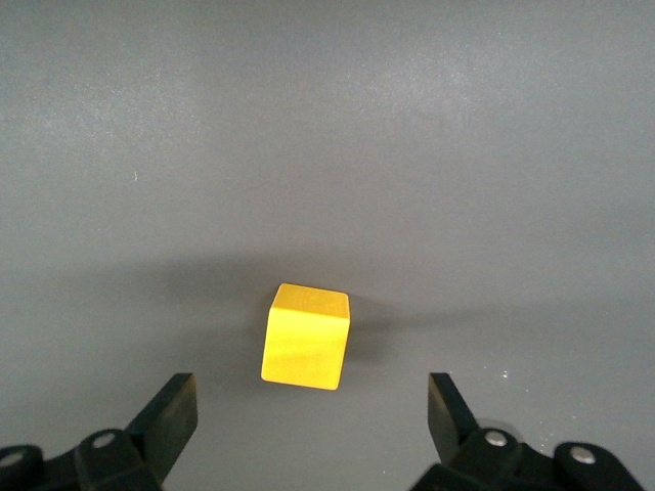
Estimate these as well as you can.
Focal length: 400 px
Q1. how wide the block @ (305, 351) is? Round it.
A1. Around 2 inches, I'd say.

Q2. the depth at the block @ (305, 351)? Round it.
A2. Close to 10 inches.

